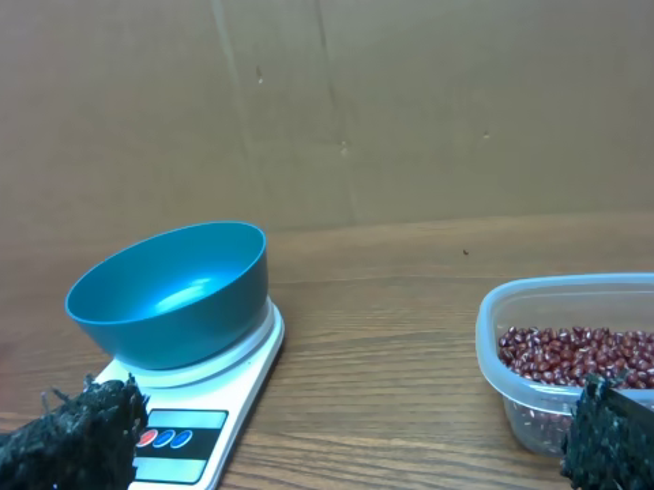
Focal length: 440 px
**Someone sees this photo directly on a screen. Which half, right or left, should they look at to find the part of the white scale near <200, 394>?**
Left

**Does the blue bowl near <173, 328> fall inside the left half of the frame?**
Yes

